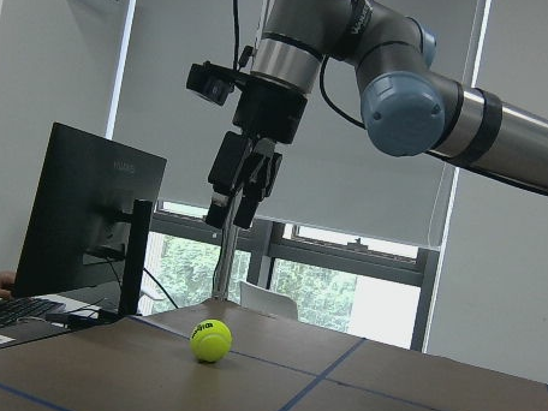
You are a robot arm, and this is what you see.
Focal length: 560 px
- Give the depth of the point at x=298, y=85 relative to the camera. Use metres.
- 0.62 m
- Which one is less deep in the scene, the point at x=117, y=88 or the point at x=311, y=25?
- the point at x=311, y=25
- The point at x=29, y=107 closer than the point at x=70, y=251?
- nope
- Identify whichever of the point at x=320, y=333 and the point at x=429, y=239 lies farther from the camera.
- the point at x=429, y=239
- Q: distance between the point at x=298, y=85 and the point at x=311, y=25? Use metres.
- 0.06 m
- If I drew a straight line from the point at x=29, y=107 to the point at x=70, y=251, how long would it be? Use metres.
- 1.40 m
